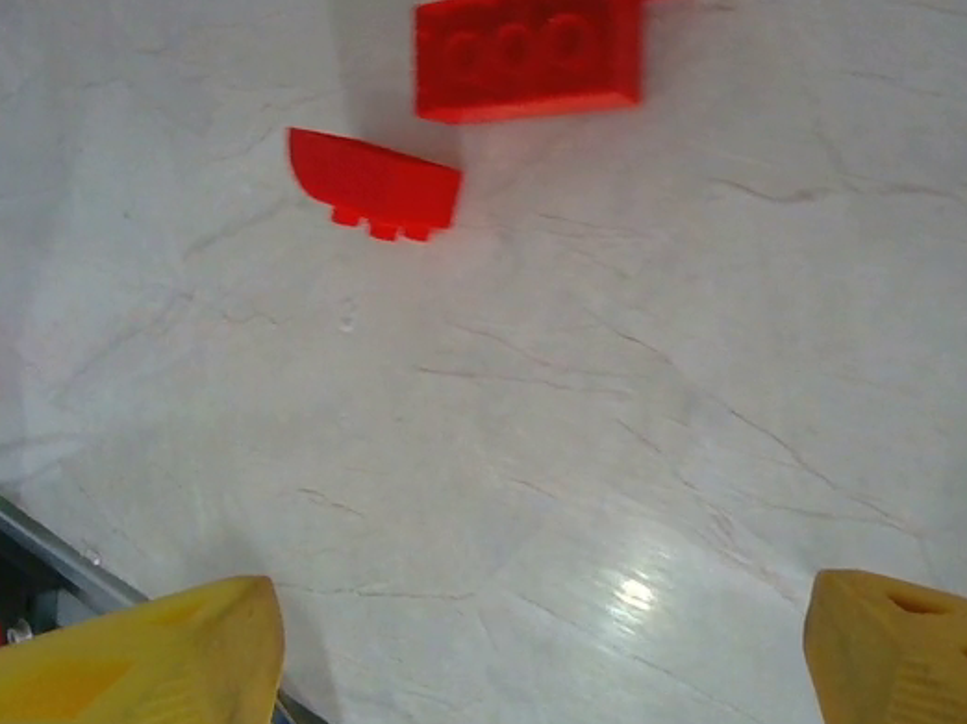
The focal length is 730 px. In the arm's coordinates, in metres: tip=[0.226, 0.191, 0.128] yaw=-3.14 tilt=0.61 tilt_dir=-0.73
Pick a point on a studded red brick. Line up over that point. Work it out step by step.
Studded red brick: pixel (530, 56)
Where the gripper would land: (744, 440)
Error right in the picture ≈ -0.052 m
Error up in the picture ≈ 0.104 m
Picture right, in the arm's axes = (cos(yaw), sin(yaw)) = (cos(-3.14), sin(-3.14)) = (-1.000, -0.002)
Picture up, in the arm's axes = (-sin(yaw), cos(yaw)) = (0.002, -1.000)
Move = error right × picture right + error up × picture up = -0.052 × (-1.000, -0.002) + 0.104 × (0.002, -1.000) = (0.052, -0.104) m
Goal = tip + move = (0.226, 0.191) + (0.052, -0.104) = (0.278, 0.087) m
Length of the move = √(0.052² + (-0.104)²) = 0.116 m
Already lined up (within 0.02 m)? 0.116 ≥ 0.02, so no
